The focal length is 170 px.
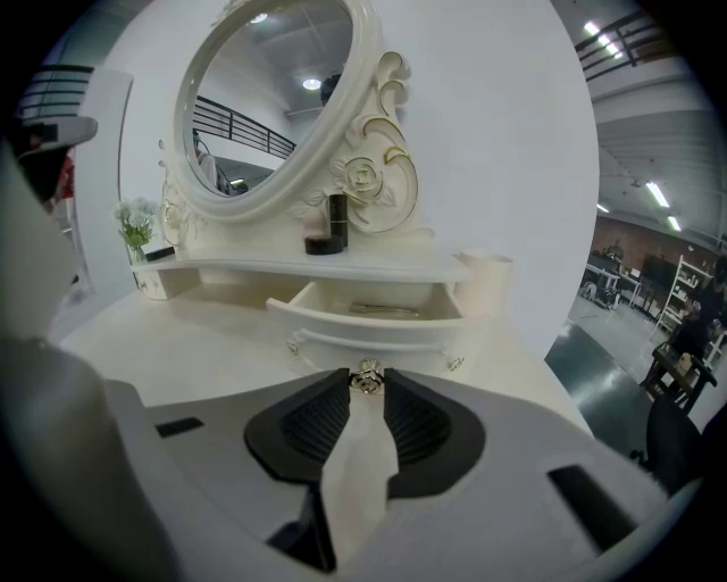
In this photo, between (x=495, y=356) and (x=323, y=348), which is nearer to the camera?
(x=323, y=348)

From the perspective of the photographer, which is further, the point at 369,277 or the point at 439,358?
the point at 369,277

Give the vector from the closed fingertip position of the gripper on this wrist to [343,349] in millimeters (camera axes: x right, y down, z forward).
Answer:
(-8, -8, 14)

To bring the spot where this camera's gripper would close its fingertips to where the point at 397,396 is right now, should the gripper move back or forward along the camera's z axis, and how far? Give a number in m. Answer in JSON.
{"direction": "back", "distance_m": 0.019}

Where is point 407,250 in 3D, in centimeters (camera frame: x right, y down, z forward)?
(5.9, -5.0, 22.9)

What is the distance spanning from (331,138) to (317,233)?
5.87 inches

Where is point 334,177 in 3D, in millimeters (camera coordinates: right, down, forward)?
(-47, -172, 240)

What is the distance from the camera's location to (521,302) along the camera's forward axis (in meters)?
0.26

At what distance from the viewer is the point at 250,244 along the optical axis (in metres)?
0.30

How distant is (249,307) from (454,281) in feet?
1.00

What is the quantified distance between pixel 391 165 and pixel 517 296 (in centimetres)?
33.0

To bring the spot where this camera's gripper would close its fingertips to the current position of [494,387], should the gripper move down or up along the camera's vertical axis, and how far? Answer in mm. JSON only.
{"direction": "down", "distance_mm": 44}

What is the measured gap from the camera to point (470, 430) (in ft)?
0.15

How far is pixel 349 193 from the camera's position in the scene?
0.759 feet

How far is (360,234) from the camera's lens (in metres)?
0.27

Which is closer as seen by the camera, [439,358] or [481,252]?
[439,358]

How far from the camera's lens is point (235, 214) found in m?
0.27

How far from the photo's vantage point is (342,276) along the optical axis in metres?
0.16

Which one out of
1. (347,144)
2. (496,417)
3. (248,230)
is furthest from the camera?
(248,230)

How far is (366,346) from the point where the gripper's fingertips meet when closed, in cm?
1.7

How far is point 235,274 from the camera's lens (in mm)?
330

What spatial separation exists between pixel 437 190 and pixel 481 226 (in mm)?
101

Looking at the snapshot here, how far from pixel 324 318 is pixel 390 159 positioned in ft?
0.80

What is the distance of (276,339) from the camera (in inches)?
7.75

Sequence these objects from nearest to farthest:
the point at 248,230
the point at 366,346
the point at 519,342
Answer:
the point at 366,346, the point at 519,342, the point at 248,230

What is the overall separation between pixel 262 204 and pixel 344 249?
0.18 meters

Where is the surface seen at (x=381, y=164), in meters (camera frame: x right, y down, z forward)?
(0.025, -0.185, 0.225)
